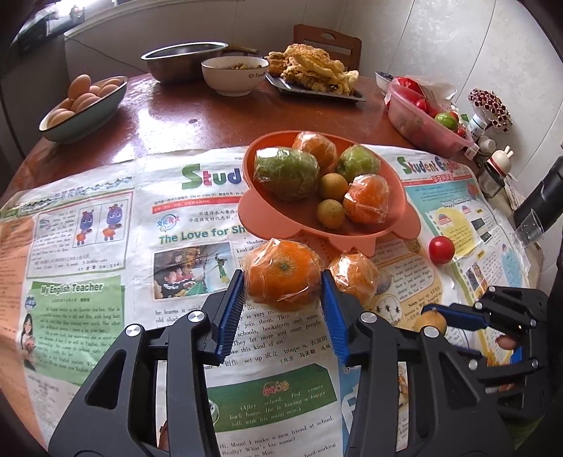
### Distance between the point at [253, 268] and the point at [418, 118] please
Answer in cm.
35 cm.

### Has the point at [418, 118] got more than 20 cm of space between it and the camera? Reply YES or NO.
YES.

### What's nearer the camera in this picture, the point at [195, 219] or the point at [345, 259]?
The point at [345, 259].

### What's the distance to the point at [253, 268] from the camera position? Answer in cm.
10 cm.

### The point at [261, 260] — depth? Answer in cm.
10 cm.

